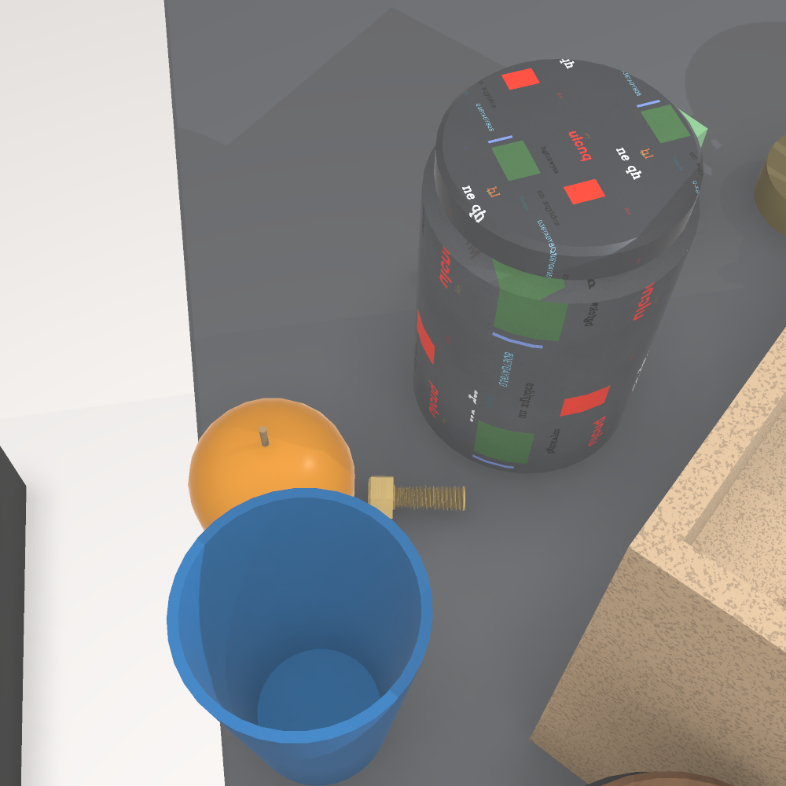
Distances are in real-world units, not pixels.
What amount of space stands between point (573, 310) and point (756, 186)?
0.730 ft

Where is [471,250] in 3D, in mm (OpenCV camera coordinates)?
(24, -44, 322)

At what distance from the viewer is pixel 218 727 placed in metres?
0.992

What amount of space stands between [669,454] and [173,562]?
750 millimetres

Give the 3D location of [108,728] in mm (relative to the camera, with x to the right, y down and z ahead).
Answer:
(-268, 316, 991)

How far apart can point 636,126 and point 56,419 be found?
95.5 centimetres

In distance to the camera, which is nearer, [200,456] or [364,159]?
[200,456]

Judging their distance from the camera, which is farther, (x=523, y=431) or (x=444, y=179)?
(x=523, y=431)

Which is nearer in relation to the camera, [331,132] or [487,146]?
[487,146]

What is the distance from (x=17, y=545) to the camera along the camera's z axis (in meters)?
1.057

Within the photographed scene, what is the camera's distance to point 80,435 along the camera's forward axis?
1153 mm

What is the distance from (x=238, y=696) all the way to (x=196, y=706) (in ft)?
2.322

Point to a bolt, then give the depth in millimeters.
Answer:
(408, 497), 402 millimeters

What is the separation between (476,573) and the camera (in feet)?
1.304

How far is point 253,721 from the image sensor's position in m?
0.355

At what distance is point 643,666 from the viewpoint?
10.19 inches

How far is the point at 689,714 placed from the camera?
26.1cm

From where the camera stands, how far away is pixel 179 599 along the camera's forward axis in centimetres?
27.9
